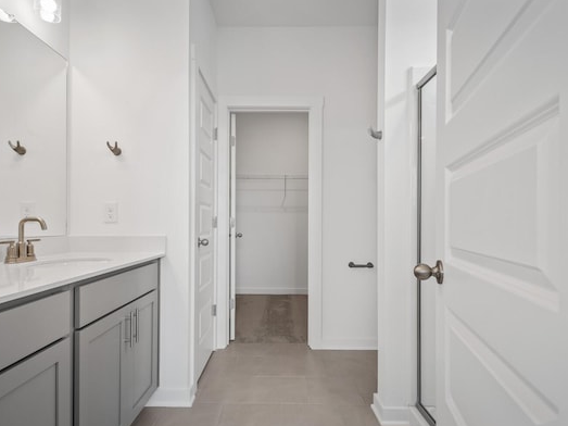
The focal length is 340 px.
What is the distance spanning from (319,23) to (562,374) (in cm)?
311

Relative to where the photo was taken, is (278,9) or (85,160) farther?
(278,9)

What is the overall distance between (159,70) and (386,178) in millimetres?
1457

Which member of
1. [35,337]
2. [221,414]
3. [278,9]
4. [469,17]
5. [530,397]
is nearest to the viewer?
[530,397]

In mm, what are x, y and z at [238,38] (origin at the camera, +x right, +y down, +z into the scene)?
(-395, -1503, 2962)

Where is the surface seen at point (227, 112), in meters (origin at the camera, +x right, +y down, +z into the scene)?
(-0.48, -0.86, 2.92)

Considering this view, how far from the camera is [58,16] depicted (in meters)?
1.77

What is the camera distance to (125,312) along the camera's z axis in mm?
1543

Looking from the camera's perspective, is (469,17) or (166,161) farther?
(166,161)

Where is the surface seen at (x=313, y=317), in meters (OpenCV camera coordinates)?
(0.25, 0.89, 2.88)

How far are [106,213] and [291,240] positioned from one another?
323 centimetres

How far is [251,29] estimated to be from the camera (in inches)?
117

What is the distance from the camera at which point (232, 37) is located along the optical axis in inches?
117

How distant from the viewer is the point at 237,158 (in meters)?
5.00

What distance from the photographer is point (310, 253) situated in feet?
9.48

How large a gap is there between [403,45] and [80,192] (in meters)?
2.01

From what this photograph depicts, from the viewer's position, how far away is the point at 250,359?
8.51 ft

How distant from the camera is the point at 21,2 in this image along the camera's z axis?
168cm

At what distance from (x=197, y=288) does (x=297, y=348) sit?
1.17m

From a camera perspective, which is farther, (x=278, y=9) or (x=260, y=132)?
(x=260, y=132)

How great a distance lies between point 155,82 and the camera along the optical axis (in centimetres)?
202

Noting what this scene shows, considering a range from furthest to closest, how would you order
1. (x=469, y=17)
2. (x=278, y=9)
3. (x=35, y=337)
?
1. (x=278, y=9)
2. (x=35, y=337)
3. (x=469, y=17)

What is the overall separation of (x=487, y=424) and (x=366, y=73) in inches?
114
